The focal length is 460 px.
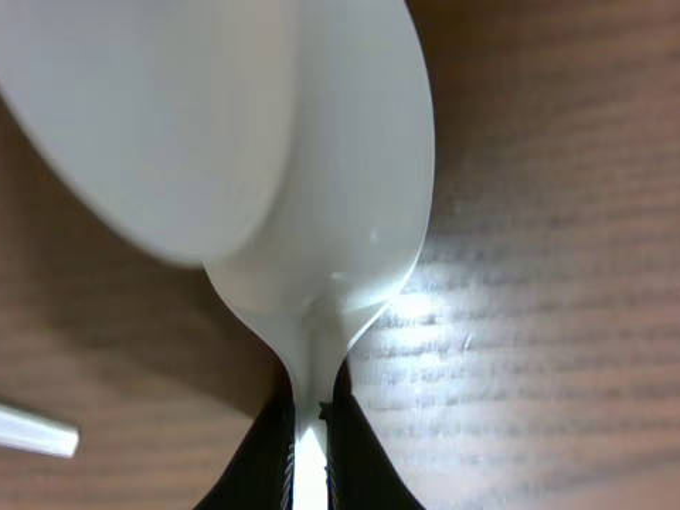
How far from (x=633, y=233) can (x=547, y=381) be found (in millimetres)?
33

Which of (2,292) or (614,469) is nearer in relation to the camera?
(2,292)

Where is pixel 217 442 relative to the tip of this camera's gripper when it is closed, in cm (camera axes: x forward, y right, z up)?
(0.2, -1.8, -0.6)

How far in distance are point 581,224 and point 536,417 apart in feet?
0.144

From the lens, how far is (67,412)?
90 millimetres

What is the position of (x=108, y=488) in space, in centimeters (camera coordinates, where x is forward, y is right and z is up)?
(10.1, -5.3, -5.4)

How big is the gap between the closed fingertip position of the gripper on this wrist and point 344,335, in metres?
0.024

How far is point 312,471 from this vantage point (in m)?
0.099

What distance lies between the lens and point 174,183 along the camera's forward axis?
0.224 feet

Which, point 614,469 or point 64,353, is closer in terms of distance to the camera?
point 64,353

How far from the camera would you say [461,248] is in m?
0.079

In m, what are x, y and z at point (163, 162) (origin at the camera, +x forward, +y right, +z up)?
(0.066, -0.026, 0.014)

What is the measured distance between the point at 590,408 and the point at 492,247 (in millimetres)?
47

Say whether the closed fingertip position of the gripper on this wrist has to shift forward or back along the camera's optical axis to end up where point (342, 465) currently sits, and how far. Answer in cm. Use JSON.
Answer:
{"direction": "back", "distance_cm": 3.1}

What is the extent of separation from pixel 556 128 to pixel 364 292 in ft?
0.126

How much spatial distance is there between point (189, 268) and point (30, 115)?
1.27 inches

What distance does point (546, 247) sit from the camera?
8.0cm

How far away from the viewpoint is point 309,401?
90 mm

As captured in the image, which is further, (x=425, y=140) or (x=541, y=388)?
(x=541, y=388)

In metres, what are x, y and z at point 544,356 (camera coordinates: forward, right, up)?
(0.091, 0.039, -0.019)

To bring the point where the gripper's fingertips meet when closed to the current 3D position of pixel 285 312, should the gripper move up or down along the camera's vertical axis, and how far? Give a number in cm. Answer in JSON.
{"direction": "up", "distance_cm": 2.4}

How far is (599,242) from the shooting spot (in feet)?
0.264

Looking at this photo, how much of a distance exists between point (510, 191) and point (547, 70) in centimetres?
1.8

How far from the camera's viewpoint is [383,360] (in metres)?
0.089

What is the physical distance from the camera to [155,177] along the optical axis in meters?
0.068
